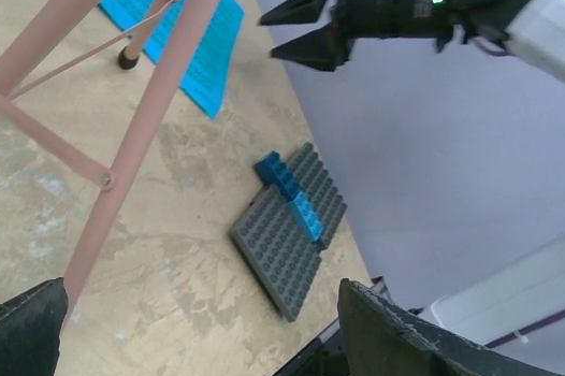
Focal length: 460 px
How far are the gripper fingertips from the pink post at pixel column 46, row 30? Reply in plain English.
Roughly 19.7 cm.
